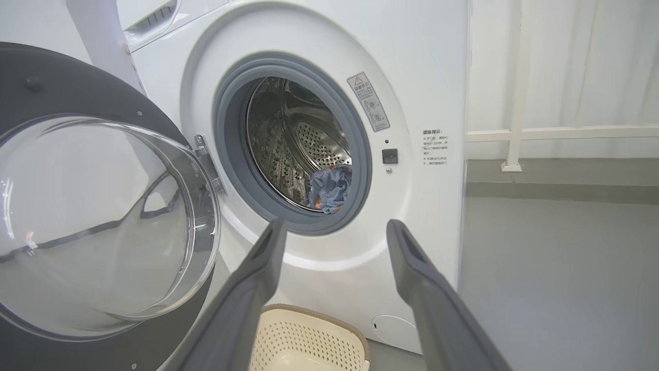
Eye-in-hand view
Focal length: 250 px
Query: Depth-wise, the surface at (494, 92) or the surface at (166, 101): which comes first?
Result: surface at (166, 101)
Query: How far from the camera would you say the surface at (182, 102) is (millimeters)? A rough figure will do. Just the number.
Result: 489
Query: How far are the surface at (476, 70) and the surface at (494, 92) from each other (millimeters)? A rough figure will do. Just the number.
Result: 123
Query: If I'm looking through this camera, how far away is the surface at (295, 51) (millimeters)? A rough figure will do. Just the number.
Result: 357
